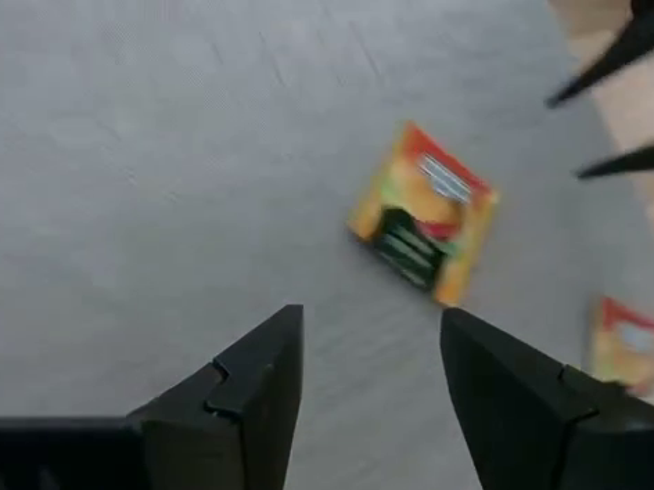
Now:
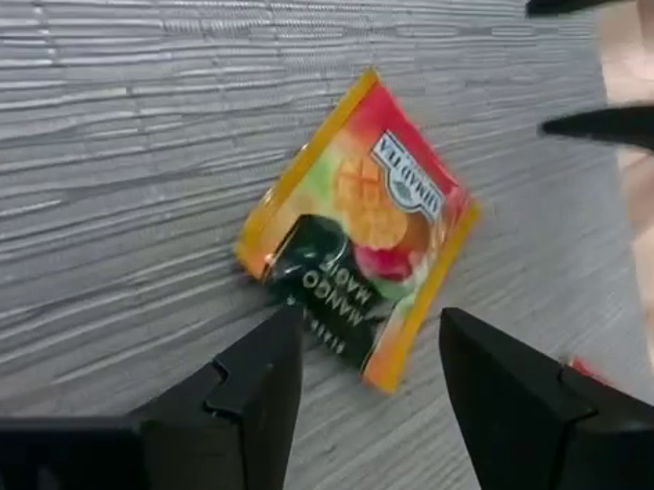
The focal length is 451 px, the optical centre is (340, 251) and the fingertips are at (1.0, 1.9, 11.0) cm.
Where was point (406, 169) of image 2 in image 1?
[444, 176]
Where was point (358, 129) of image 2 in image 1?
[407, 155]
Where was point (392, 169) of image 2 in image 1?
[434, 176]
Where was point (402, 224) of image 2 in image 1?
[443, 211]
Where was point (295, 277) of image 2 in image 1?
[384, 241]
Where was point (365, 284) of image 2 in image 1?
[424, 243]
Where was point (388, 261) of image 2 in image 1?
[437, 231]
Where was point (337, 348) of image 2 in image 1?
[417, 282]
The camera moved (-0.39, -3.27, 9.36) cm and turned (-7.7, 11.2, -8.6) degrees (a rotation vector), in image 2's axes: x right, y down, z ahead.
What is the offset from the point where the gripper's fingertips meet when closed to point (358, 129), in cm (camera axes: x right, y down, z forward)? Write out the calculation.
Match in image 1: (407, 155)
Lens distortion: too large to triangulate
Depth ≈ 13.5 cm
Right of the camera = (x − centre x) × depth ÷ focal length = (358 − 340) × 13.5 ÷ 451 = 0.5 cm
Down from the camera = (y − centre y) × depth ÷ focal length = (129 − 251) × 13.5 ÷ 451 = -3.7 cm
Offset = (right, down, depth) − fingertips = (0.5, -3.7, 13.5) − (1.0, 1.9, 11.0) = (-0.5, -5.6, 2.5) cm
Would closing now pinch that exact spot? no
